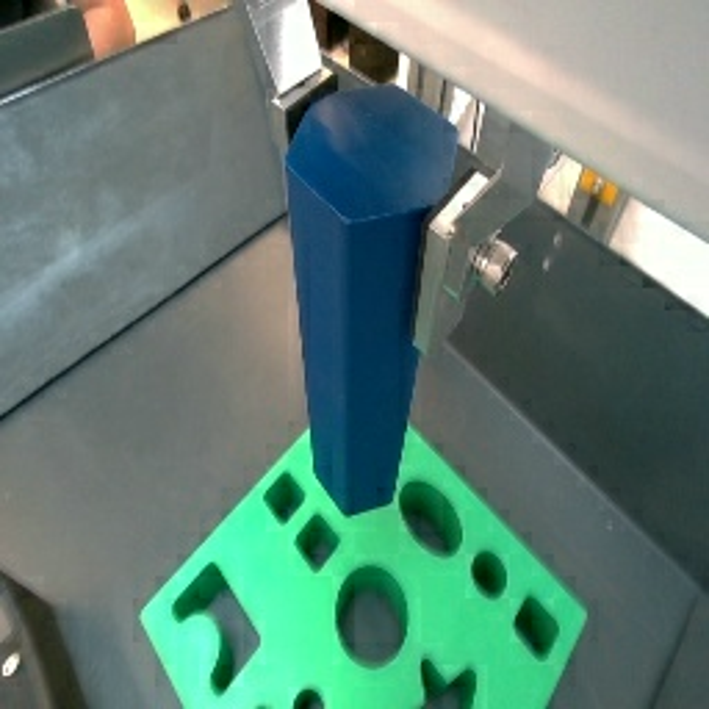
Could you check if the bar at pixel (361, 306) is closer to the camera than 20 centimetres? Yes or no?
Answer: Yes.
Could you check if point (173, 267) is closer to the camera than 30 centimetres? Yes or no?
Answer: No.
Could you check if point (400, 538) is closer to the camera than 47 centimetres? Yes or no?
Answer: Yes.
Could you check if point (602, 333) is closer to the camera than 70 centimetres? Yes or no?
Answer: Yes.
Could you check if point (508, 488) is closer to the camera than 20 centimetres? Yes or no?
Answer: No.
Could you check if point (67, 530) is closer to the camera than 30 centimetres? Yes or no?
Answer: No.
